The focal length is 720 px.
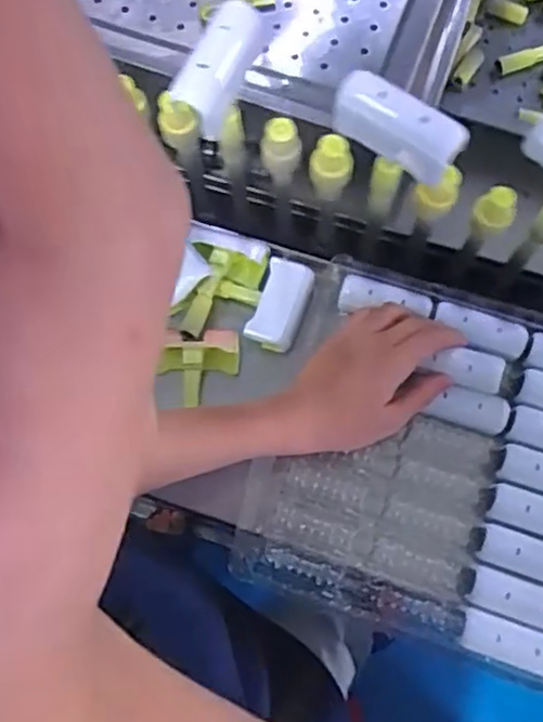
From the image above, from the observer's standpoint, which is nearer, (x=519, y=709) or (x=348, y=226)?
(x=348, y=226)

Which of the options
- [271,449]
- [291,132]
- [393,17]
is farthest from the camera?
[393,17]

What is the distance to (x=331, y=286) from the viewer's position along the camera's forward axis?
65.1 centimetres

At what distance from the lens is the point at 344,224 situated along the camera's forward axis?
0.640 meters

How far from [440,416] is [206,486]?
0.199 metres

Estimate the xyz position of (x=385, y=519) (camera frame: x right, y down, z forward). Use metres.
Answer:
(0.090, 0.124, 0.582)

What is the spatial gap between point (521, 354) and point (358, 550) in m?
0.209

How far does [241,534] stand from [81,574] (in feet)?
1.703

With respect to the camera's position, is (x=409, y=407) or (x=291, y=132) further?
(x=409, y=407)

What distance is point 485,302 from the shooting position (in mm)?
600

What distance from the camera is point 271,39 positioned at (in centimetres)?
65.1

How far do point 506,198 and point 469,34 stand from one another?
1.042 ft

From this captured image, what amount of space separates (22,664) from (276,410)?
436 mm

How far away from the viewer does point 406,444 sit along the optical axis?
593mm

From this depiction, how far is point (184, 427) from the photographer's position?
503 millimetres

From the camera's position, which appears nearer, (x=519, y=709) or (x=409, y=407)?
(x=409, y=407)

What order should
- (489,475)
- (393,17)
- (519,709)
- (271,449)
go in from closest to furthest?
(271,449), (489,475), (393,17), (519,709)

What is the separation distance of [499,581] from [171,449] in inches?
10.64

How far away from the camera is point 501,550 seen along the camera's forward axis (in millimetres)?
565

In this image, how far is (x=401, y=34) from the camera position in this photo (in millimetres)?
660

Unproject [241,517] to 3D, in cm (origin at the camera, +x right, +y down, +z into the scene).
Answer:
(-2.4, 12.6, 59.5)

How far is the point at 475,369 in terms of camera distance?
0.563 meters

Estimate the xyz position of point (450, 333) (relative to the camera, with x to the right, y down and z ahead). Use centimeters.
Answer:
(14.1, -2.2, 56.9)
